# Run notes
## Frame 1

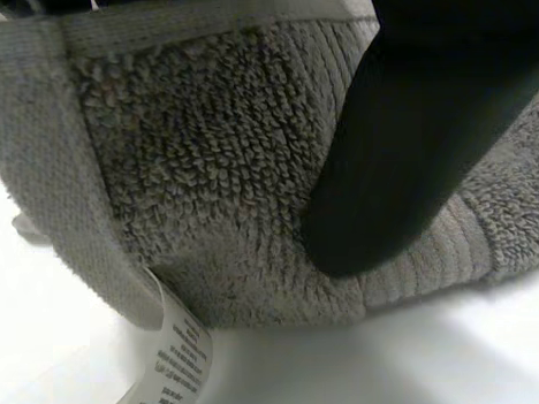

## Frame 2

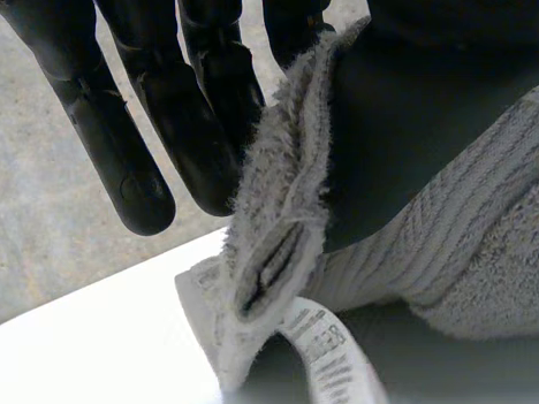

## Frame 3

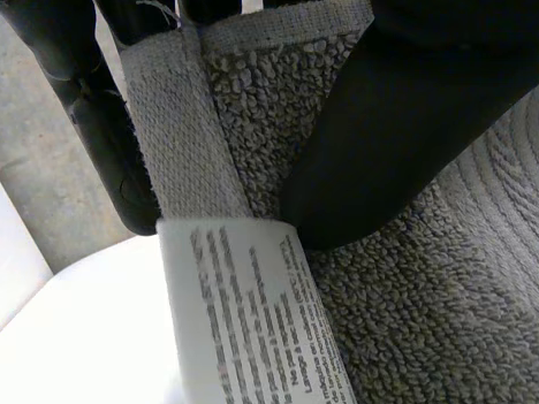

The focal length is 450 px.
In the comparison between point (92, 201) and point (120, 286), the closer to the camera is point (120, 286).
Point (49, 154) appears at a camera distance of 21.2 inches.
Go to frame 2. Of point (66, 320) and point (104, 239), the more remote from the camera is point (104, 239).
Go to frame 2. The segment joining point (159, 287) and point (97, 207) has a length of 7.6 inches.
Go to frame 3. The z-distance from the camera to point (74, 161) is 21.4 inches.
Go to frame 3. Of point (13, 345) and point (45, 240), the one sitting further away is point (45, 240).
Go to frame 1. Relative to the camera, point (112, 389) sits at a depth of 6.6 inches.
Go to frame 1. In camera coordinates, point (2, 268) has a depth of 10.4 inches.
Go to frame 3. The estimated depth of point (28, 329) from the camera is 15.2 inches.
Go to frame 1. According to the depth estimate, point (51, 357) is 7.5 inches from the camera.
